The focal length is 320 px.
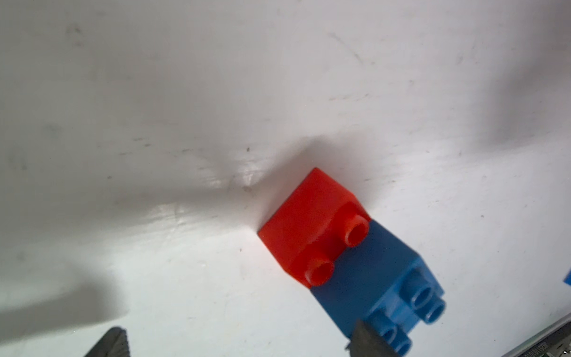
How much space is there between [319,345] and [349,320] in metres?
0.081

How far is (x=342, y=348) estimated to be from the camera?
186 mm

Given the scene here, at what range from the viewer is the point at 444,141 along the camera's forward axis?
141mm

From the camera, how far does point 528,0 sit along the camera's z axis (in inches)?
5.06

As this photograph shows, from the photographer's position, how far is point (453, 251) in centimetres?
19.9

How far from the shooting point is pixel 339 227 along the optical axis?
0.340ft

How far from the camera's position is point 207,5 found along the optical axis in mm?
70

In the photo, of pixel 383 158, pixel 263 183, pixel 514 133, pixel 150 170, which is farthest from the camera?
pixel 514 133

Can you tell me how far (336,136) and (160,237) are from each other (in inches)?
2.55

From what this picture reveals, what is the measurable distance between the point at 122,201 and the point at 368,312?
77 mm

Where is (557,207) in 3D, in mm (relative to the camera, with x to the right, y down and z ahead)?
(189, 19, 254)

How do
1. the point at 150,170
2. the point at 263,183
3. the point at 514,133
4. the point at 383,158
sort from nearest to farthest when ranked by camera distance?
the point at 150,170, the point at 263,183, the point at 383,158, the point at 514,133

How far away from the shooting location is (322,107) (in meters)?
0.101

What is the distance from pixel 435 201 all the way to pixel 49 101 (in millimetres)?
158

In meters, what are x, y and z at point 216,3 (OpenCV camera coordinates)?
(-0.016, -0.038, 0.071)

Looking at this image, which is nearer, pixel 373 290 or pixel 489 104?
pixel 373 290

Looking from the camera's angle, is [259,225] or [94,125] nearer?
[94,125]

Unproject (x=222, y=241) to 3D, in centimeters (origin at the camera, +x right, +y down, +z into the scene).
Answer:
(-2.2, 2.0, 10.6)

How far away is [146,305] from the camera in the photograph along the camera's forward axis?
10.2 cm

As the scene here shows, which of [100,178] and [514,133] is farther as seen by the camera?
[514,133]

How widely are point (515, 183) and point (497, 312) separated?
152 mm

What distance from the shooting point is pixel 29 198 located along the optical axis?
0.224 feet
